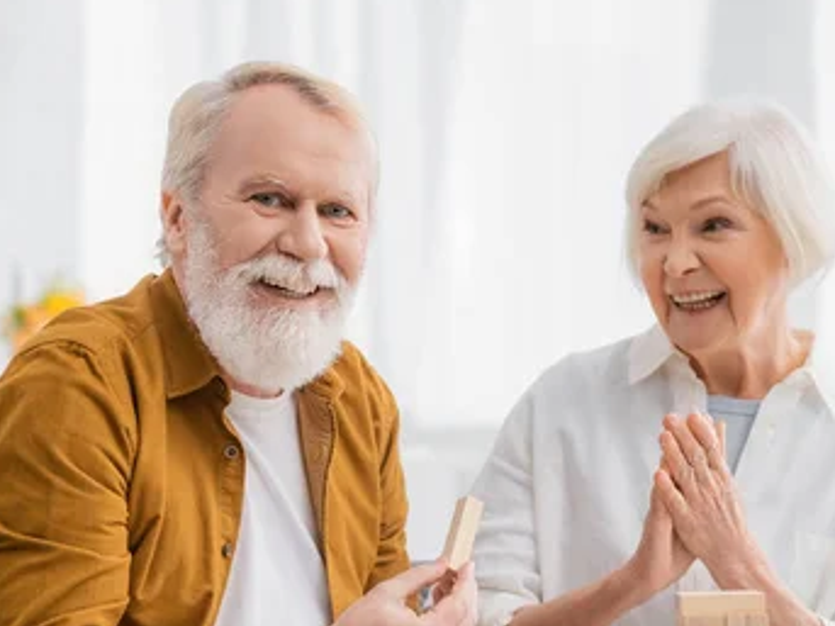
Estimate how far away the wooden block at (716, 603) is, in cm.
188.7
